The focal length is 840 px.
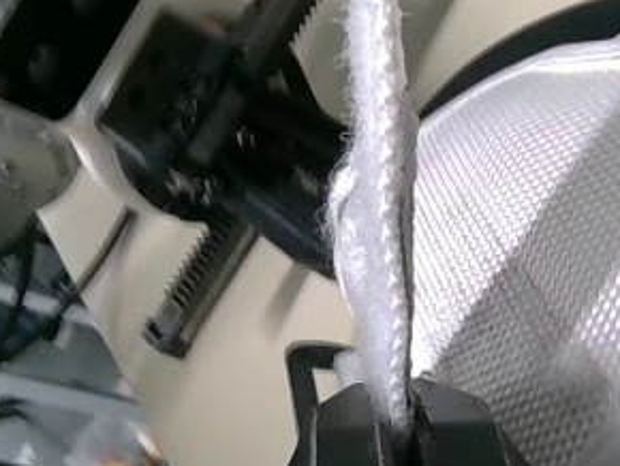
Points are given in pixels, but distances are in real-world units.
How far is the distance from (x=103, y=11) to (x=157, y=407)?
0.530 feet

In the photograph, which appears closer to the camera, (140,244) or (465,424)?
(465,424)

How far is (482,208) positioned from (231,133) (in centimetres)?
9.3

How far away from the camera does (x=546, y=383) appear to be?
10.0 centimetres

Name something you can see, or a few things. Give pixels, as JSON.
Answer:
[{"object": "white strap", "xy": [364, 146]}]

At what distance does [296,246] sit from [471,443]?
13.5 cm

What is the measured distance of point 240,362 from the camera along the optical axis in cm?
27.3

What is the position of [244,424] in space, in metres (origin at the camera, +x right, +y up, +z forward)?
(-0.021, -0.061, 0.259)

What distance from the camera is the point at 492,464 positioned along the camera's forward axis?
0.233 ft

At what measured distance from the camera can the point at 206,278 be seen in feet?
0.87

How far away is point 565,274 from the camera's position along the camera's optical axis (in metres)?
0.11

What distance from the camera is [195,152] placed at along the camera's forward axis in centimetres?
20.3

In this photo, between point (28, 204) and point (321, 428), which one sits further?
point (28, 204)

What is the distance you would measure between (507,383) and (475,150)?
0.05 m

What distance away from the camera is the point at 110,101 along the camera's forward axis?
8.10 inches

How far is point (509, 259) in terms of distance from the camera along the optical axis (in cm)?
11.8

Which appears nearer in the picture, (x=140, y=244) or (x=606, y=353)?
(x=606, y=353)

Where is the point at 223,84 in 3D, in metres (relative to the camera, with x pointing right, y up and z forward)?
(-0.021, 0.034, 0.204)
